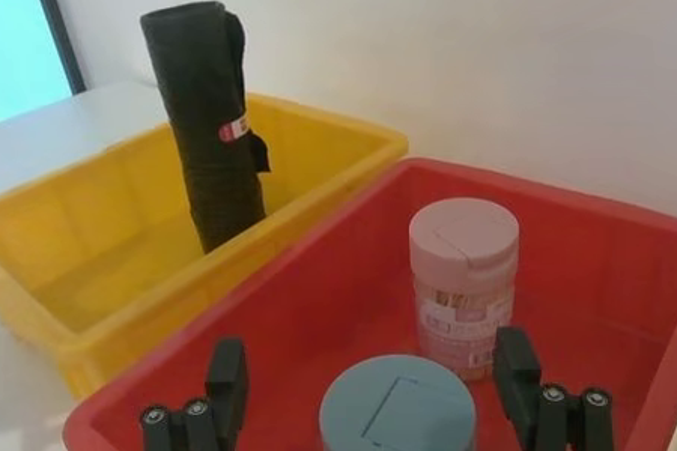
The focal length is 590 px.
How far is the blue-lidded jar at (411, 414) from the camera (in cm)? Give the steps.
Actual size ≈ 4.8 cm
Opposite edges: (319, 413), (476, 415)
Apparent size = √((476 - 319)² + (415 - 413)²) = 157 px
Distance from the camera = focal length · actual size / apparent size = 590 · 4.8 / 157 = 18.0 cm
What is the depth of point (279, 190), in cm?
46.3
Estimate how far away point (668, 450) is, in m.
0.170
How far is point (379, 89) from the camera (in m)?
0.464
